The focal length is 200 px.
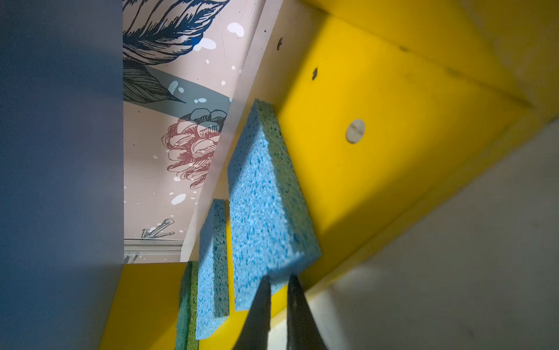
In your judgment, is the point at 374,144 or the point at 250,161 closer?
the point at 374,144

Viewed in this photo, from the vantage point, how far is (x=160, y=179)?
1.783 feet

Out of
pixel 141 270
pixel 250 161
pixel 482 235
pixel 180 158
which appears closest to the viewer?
pixel 482 235

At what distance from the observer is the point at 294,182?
108 millimetres

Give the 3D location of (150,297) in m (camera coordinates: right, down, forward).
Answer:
(-0.246, 0.224, 0.375)

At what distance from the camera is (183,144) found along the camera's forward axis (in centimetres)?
47.5

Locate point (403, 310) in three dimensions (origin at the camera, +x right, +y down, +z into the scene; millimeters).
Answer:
(42, 44, 67)

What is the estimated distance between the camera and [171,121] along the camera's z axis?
42.9 centimetres

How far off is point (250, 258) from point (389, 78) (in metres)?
0.103

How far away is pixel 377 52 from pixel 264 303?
3.98 inches

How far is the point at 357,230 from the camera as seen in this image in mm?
74

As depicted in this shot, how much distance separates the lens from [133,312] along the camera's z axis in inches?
13.82

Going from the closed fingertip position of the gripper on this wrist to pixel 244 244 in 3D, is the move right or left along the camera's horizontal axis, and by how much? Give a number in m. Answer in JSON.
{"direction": "left", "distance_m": 0.020}

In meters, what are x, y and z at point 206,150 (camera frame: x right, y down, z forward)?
(-0.183, -0.051, 0.496)

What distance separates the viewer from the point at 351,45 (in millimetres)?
91

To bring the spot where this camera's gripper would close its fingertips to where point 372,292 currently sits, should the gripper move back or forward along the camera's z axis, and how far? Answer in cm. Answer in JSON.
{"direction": "back", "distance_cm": 1.7}

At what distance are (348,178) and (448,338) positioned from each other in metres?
0.052

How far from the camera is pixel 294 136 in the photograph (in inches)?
4.73

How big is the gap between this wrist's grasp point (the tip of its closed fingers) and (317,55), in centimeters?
11.7

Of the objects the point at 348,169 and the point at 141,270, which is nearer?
the point at 348,169

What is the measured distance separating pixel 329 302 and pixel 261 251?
0.040 metres

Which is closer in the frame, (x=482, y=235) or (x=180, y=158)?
(x=482, y=235)

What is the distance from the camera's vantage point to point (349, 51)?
3.59 inches

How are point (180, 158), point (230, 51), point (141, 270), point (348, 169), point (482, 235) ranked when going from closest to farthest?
point (482, 235), point (348, 169), point (230, 51), point (141, 270), point (180, 158)

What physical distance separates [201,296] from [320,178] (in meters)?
0.203

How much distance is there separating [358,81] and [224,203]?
7.83 inches

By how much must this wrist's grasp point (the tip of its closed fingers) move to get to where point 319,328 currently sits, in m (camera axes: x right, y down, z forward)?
(0.021, 0.022, 0.003)
